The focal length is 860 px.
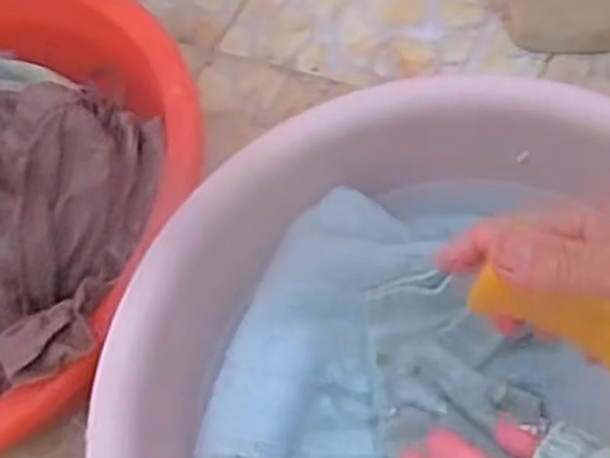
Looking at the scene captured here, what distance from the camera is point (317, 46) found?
2.535 feet

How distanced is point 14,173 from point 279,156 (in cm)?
15.7

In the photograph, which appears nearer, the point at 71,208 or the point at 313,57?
the point at 71,208

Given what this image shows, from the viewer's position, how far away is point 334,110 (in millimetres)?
556

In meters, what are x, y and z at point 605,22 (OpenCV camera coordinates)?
(0.245, -0.169, 0.670)

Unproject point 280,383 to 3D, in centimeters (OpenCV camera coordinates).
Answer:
(-1.3, 9.0, 51.7)

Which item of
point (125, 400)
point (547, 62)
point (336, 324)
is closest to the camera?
point (125, 400)

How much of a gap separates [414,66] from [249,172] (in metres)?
0.262

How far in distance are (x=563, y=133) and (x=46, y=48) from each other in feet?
1.343

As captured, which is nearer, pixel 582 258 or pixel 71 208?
pixel 582 258

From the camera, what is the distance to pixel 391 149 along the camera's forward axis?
0.570m

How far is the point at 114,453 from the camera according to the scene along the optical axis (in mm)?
479

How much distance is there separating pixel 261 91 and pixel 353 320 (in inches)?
11.28

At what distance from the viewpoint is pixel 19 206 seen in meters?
0.540

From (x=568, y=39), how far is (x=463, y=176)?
0.687ft

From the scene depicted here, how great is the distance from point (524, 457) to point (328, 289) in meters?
0.153

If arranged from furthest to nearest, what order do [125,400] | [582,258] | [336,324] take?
[336,324], [125,400], [582,258]

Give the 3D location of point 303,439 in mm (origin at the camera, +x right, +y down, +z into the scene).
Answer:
(0, 123, 522)

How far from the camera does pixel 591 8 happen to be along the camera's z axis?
2.155ft

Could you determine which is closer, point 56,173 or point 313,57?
point 56,173

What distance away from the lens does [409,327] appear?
0.537m

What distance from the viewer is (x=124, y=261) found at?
582 mm

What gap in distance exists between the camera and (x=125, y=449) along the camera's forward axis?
1.583ft
